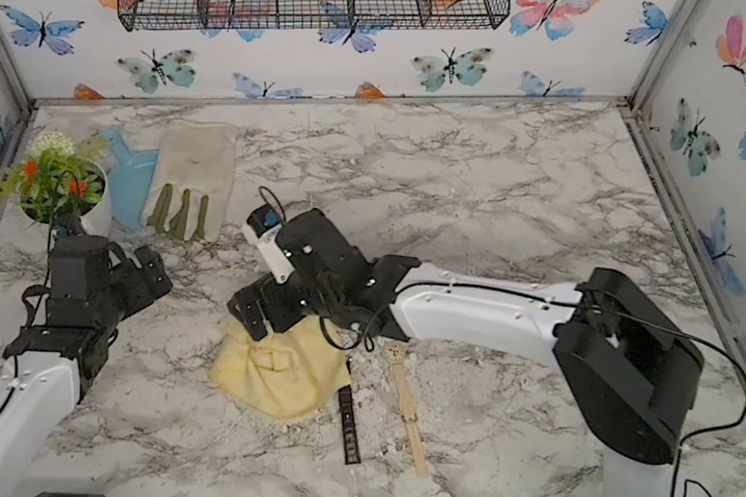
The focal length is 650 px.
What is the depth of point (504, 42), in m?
1.17
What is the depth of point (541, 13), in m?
1.13
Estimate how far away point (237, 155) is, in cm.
115.0
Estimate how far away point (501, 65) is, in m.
1.21
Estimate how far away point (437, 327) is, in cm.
61.4
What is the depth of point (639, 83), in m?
1.22
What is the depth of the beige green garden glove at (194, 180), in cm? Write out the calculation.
Real span ~ 12.4 cm
Opposite edges: (158, 174), (230, 185)
Apparent span = sqrt((230 - 158)**2 + (185 - 174)**2) = 73 px
Depth = focal length * real span / apparent span = 650 * 12.4 / 73 = 110.4 cm
